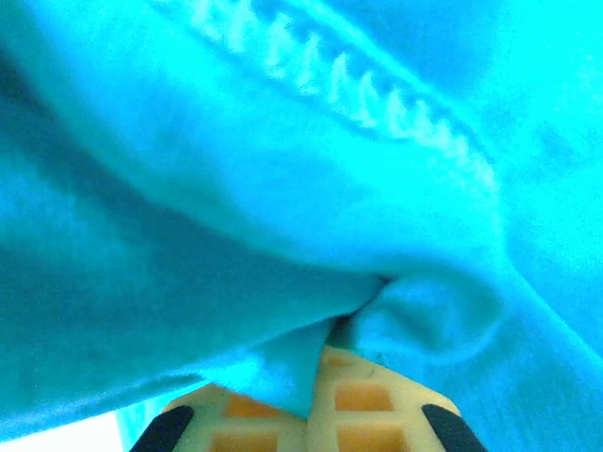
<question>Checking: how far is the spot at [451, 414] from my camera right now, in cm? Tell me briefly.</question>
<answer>Seen from the camera, the spot at [451, 414] lies at a depth of 6.0 centimetres.</answer>
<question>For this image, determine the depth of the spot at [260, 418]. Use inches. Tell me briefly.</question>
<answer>From the lens, the spot at [260, 418] is about 2.4 inches away.</answer>
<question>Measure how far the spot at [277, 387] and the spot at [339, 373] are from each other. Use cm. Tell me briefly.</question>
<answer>Measured in 3D, the distance from the spot at [277, 387] to the spot at [339, 373] is 1.5 centimetres.</answer>
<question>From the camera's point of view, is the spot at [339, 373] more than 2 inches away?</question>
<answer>yes</answer>
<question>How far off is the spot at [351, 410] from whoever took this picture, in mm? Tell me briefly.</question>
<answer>The camera is separated from the spot at [351, 410] by 70 millimetres.</answer>
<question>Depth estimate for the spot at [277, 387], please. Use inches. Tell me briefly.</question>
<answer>Relative to the camera, the spot at [277, 387] sits at a depth of 2.6 inches.</answer>
